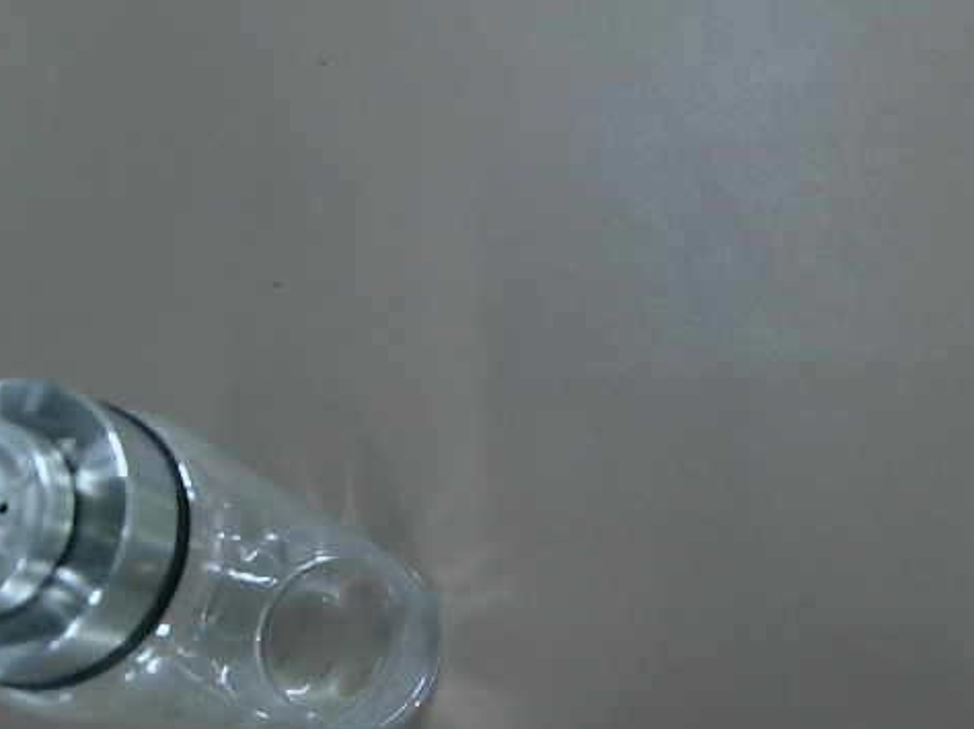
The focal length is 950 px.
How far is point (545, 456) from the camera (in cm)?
31.9
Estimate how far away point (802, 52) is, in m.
0.34
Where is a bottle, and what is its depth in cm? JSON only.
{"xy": [87, 563], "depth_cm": 15.5}
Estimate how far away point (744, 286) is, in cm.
32.3
